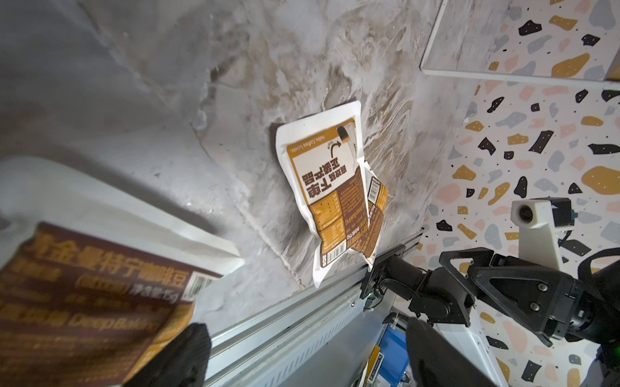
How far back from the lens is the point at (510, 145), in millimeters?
Close to 601 mm.
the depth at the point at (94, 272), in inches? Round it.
About 3 in.
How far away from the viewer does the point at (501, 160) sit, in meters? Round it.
Roughly 0.61 m from the viewpoint.
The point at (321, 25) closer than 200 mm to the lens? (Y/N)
Y
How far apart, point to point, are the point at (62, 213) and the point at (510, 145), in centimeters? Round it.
My estimate is 80 cm.
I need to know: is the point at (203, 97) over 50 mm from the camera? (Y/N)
Y
